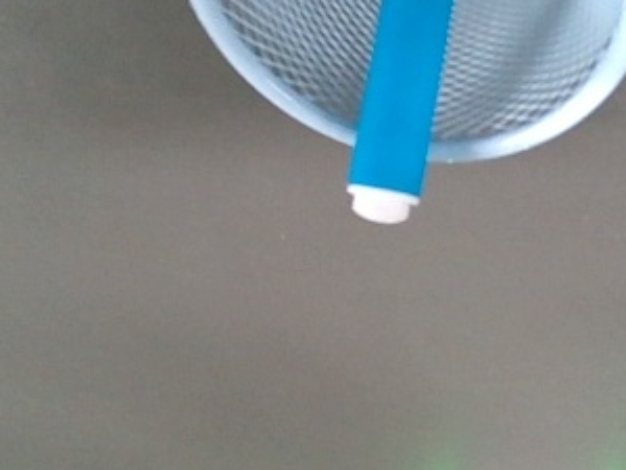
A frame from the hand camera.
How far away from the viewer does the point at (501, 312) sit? 38.6 cm
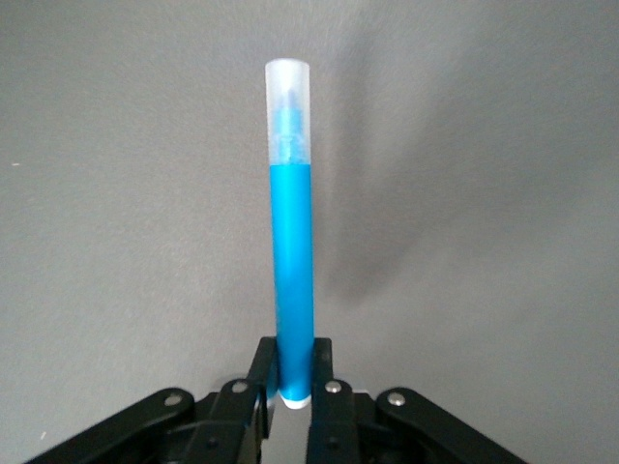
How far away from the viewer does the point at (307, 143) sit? 13.2 cm
